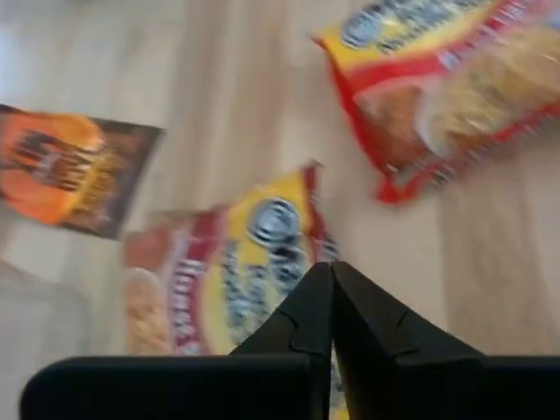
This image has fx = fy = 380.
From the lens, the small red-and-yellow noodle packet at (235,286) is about 6.1 inches away.
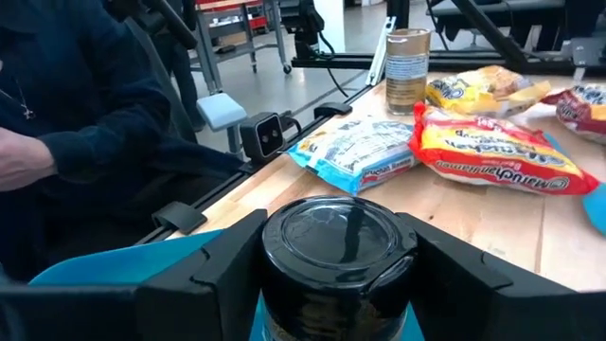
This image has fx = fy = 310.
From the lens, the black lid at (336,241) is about 3.3 inches away.
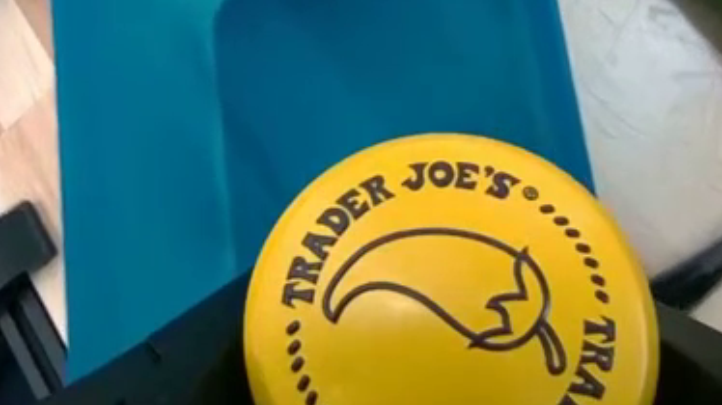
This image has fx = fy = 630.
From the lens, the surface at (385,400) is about 2.7 inches away.
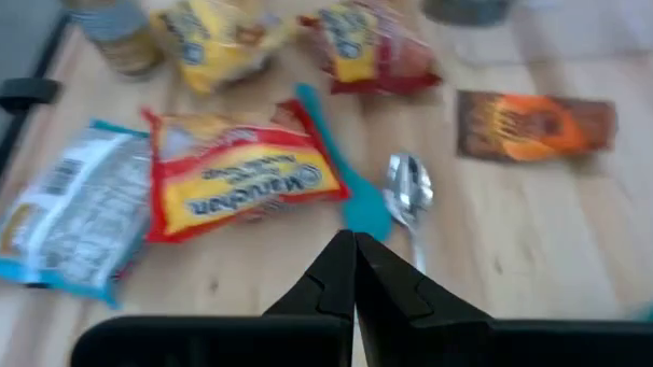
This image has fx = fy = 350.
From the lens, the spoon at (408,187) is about 11.0 inches away.
